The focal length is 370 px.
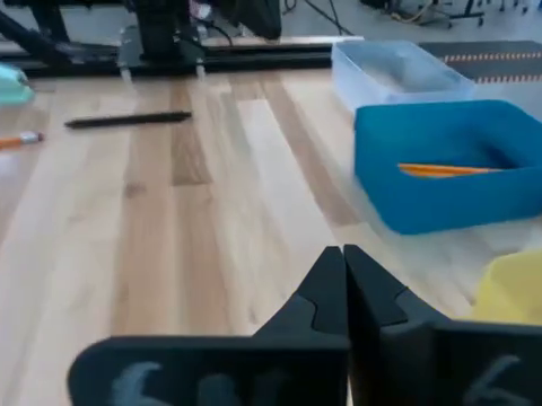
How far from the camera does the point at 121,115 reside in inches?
18.55

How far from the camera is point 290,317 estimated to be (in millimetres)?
64

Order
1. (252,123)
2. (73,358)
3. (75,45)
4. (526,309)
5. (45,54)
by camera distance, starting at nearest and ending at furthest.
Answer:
(73,358) → (526,309) → (252,123) → (45,54) → (75,45)

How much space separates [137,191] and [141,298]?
12.6 cm

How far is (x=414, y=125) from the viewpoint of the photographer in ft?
1.26

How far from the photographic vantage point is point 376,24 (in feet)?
12.96

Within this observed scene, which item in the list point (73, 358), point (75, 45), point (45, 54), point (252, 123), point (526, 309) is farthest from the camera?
point (75, 45)

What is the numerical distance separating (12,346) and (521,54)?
4392 millimetres

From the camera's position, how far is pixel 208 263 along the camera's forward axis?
0.948ft

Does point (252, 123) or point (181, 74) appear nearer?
point (252, 123)

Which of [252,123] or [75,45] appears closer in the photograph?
[252,123]

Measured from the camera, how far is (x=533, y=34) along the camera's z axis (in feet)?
12.61

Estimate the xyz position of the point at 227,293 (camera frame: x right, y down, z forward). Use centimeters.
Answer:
(-3.1, 6.6, 26.8)

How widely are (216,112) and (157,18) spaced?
0.573 ft

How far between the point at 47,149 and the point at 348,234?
330 mm

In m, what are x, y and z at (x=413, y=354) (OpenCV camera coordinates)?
(0.020, 0.021, 0.050)

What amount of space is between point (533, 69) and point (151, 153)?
152.58 inches

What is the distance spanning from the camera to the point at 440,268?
28.8 centimetres

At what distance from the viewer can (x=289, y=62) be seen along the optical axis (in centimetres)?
61.2

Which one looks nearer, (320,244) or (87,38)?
(320,244)

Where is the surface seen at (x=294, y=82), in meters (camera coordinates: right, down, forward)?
(0.037, -0.188, 0.574)

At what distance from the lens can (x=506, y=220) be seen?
1.088 feet

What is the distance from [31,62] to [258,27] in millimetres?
439
